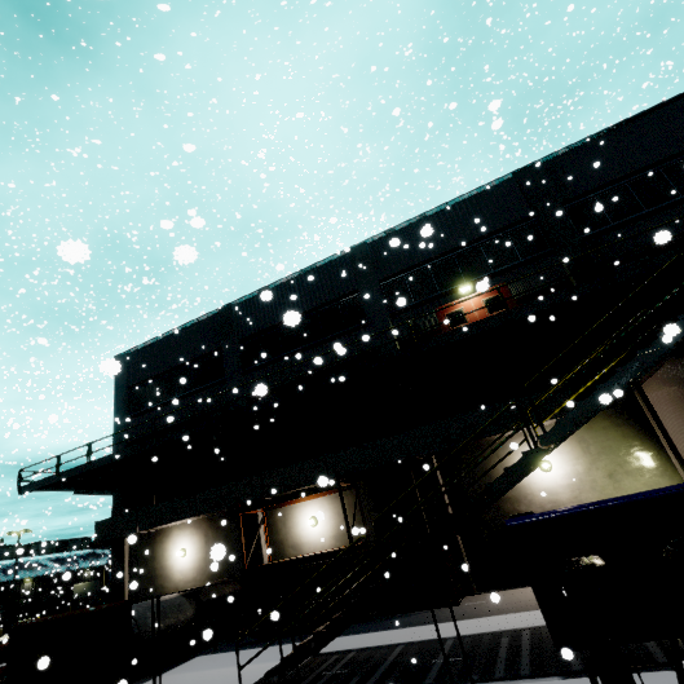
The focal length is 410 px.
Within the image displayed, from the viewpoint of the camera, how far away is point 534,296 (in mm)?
16717

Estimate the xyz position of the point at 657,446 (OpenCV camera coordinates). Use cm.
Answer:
(994, 329, 1392)

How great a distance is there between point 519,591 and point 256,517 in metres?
10.3

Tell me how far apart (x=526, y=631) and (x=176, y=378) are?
63.5 ft

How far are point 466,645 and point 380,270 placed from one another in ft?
47.3

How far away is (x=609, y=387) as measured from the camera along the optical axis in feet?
26.2

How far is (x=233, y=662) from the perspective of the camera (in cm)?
1213

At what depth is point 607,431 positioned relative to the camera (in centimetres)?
1453

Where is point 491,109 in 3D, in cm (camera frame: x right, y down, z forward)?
(195, -308, 552)

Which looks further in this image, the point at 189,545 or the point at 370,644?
the point at 189,545

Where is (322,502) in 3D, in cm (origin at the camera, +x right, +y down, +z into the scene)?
(-89, 665, 1740)

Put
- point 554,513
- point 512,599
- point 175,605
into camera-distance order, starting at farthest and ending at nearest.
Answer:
point 175,605 → point 512,599 → point 554,513

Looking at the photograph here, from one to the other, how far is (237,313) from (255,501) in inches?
388

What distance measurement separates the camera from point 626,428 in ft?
47.1

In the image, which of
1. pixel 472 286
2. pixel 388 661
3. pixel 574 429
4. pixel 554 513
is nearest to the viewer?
pixel 554 513

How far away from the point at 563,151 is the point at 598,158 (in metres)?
1.34

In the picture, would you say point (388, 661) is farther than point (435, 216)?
No

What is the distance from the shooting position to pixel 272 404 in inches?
629

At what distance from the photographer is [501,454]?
610 inches

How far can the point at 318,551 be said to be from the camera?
1686cm

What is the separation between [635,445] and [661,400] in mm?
1848

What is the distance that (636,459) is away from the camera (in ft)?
46.0

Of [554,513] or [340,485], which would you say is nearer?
[554,513]
